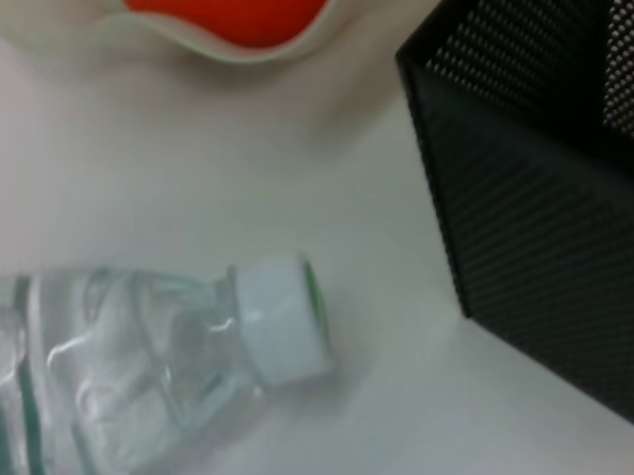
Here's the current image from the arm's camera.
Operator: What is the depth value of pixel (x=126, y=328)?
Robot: about 21.9 cm
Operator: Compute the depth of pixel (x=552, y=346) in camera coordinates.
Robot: about 22.3 cm
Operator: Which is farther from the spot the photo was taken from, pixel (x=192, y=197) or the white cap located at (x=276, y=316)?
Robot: pixel (x=192, y=197)
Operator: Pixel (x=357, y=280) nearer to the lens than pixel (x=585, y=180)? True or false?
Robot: false
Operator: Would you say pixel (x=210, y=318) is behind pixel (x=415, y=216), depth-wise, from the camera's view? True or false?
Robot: false
